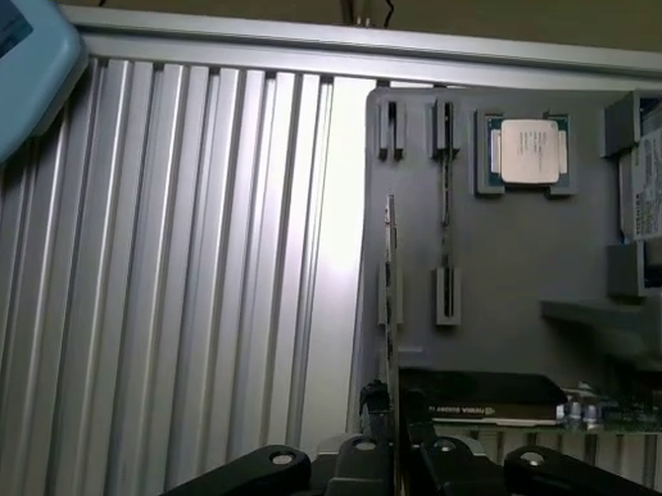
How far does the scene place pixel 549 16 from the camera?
3.913 ft

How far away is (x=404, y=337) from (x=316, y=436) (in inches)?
3.52

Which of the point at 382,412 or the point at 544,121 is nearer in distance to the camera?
the point at 382,412

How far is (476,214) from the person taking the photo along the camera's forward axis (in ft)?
1.09

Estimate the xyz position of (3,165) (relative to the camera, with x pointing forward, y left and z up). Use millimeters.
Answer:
(361, 229, 57)

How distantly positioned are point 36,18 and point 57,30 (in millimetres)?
16

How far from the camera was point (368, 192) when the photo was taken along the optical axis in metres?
0.34

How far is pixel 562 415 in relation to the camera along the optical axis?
253 mm

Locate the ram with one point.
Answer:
(390, 276)

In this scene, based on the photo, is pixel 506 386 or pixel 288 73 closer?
pixel 506 386

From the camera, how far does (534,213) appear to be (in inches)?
12.97

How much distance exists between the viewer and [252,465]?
0.10 metres

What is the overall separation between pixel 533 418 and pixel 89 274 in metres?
0.29

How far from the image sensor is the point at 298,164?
1.147 ft

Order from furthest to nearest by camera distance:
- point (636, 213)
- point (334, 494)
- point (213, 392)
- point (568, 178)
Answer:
point (213, 392), point (568, 178), point (636, 213), point (334, 494)

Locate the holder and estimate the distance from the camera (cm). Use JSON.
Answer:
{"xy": [520, 263], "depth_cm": 32.7}

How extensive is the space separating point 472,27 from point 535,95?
3.218ft

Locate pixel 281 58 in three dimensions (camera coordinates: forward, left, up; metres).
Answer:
(0.356, 0.034, 0.133)

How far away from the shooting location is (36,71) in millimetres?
321
